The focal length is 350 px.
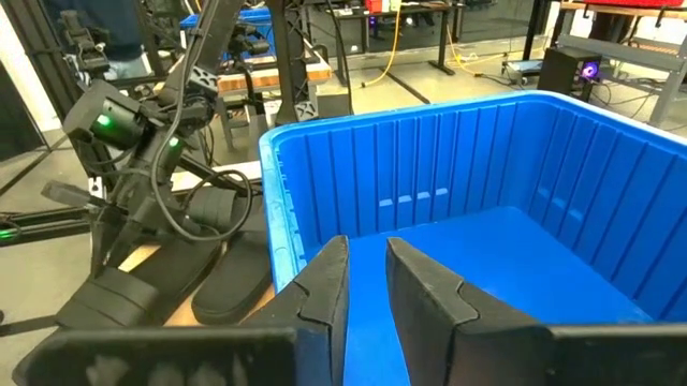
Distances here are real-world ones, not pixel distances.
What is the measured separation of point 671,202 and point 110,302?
2.128ft

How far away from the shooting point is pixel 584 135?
1.513ft

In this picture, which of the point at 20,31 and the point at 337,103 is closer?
the point at 20,31

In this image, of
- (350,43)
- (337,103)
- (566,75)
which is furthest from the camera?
(350,43)

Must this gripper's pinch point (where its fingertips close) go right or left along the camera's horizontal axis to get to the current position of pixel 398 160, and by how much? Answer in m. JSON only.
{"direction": "right", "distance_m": 0.073}

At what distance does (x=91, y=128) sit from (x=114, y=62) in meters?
1.436

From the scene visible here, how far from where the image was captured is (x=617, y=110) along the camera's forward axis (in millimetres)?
2921

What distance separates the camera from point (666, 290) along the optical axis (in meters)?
0.391

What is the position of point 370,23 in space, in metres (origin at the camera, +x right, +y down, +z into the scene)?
(0.386, -2.226, 4.622)

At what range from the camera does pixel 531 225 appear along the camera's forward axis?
56.6 cm

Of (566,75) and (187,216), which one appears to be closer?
(187,216)

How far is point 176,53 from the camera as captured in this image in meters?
1.793

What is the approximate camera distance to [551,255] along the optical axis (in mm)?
507

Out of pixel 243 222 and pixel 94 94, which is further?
pixel 243 222

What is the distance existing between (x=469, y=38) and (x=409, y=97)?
7.120 ft

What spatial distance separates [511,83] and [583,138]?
12.657ft

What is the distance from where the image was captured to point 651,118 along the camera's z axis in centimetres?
272.4

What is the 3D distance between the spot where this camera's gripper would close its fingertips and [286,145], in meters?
0.363

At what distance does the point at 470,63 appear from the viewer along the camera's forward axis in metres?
4.559

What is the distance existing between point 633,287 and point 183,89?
2.009 ft

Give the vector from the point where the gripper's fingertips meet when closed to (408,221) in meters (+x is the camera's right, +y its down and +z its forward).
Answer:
(0.099, 0.033, 0.468)

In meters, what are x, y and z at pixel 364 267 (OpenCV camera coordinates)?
(0.033, 0.113, 0.513)

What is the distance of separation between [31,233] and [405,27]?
4.954 metres

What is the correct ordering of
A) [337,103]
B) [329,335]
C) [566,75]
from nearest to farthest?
[329,335] < [337,103] < [566,75]

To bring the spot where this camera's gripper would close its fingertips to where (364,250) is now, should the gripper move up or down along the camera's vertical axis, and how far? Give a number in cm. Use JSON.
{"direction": "down", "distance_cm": 7.5}

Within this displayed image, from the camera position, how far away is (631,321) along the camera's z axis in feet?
1.353

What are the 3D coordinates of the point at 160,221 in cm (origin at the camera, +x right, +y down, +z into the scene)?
(-23.1, 4.0, 44.2)
